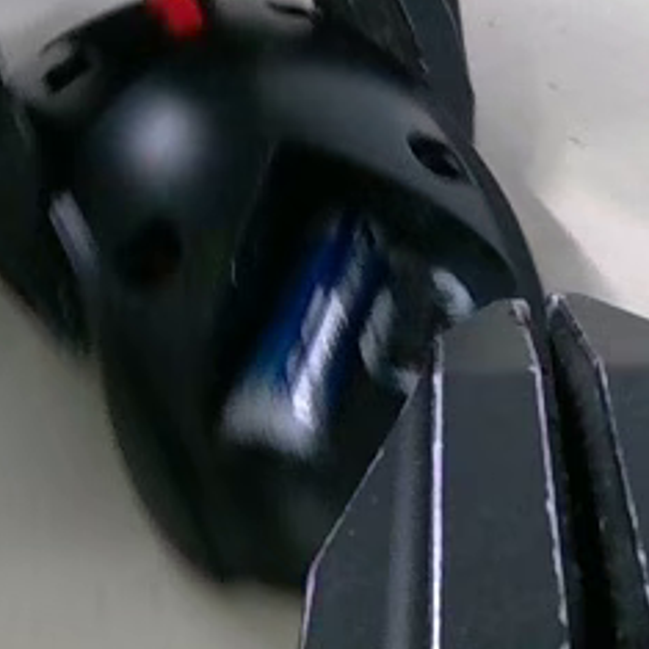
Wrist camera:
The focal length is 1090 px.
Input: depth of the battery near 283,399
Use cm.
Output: The depth is 13 cm.
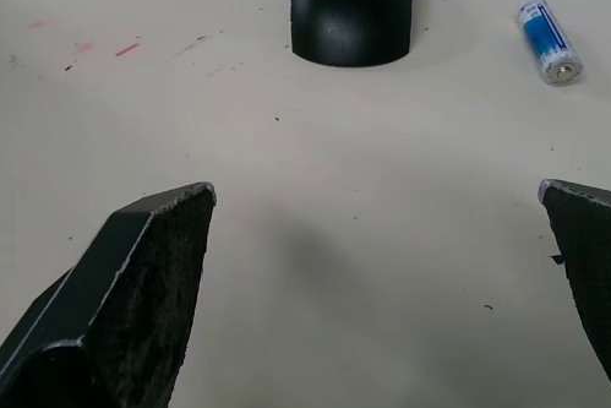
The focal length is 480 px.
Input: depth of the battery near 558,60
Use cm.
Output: The depth is 18 cm.
